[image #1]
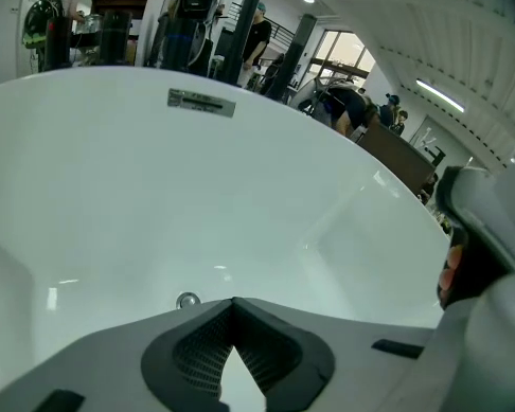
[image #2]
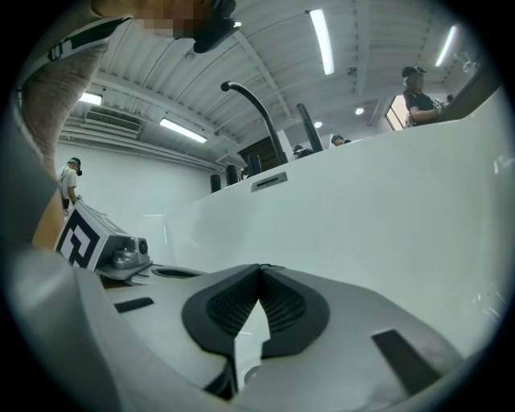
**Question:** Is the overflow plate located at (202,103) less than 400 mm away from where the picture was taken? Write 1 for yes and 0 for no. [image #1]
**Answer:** 1

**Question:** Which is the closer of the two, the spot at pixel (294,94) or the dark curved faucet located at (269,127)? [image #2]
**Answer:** the dark curved faucet located at (269,127)

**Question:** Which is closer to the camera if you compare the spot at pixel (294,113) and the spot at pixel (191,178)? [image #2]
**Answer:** the spot at pixel (294,113)

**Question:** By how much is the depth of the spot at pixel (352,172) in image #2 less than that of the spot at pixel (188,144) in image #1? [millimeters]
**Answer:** 39 mm

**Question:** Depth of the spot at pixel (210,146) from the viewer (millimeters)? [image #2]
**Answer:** about 3282 mm

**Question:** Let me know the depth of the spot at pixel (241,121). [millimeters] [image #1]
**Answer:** about 275 mm

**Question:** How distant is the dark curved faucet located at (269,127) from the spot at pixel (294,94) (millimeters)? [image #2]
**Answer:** about 2831 mm

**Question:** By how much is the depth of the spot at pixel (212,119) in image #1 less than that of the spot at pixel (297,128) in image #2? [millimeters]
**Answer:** 2378 mm

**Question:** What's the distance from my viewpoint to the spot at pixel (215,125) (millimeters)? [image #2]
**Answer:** about 2593 mm

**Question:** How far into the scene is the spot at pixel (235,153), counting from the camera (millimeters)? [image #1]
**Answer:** about 314 mm

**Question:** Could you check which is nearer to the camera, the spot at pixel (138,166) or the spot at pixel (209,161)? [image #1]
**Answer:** the spot at pixel (138,166)

